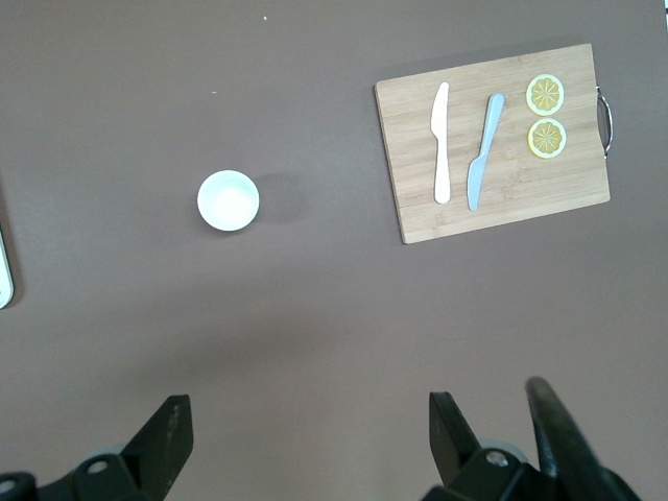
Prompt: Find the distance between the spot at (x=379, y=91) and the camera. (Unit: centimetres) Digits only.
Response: 57.3

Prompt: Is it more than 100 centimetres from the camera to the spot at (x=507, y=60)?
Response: no

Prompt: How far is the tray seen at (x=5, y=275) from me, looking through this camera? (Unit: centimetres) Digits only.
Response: 56.9

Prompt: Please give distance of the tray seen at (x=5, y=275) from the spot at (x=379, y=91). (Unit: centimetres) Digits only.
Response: 59.2

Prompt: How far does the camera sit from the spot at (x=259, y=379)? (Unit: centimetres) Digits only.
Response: 61.3

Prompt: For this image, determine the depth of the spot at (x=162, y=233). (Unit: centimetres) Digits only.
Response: 58.3

